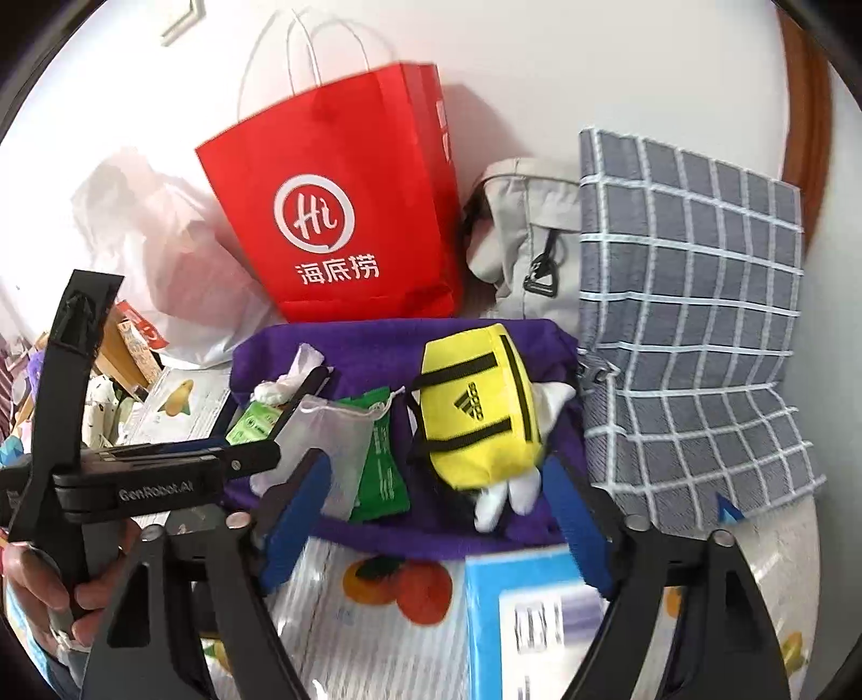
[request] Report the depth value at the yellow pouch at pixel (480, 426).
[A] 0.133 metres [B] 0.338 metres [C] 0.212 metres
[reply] [C]
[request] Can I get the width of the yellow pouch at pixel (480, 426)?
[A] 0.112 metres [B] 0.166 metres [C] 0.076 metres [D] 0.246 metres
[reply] [C]
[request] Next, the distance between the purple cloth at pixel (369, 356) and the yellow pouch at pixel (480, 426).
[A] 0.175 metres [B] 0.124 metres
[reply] [A]
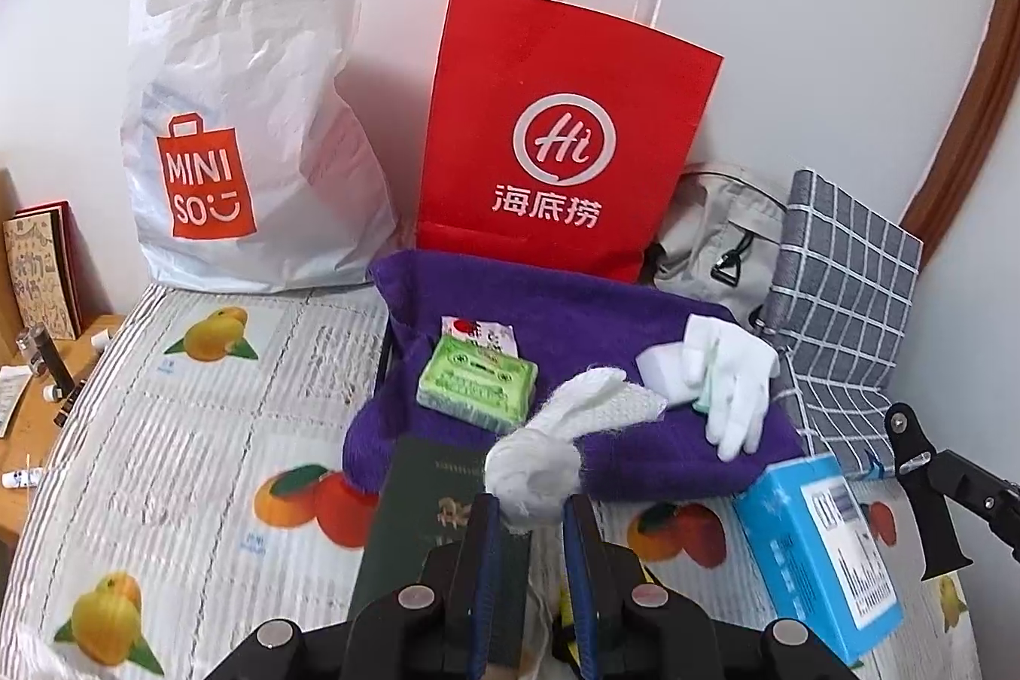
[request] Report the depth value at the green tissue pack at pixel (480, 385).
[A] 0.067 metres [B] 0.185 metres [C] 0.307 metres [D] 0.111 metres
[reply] [C]
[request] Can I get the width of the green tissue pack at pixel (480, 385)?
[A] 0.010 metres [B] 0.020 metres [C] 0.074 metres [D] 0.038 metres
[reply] [C]
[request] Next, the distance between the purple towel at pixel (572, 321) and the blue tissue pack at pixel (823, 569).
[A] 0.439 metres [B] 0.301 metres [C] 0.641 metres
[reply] [B]
